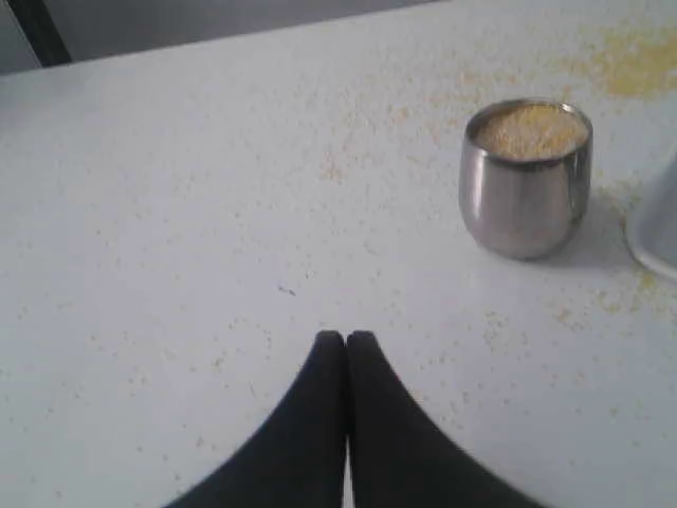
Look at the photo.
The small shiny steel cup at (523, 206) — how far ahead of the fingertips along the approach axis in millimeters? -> 172
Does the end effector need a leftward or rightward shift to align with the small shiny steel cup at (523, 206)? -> right
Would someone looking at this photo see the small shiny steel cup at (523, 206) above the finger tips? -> yes
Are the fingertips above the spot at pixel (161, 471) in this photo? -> yes
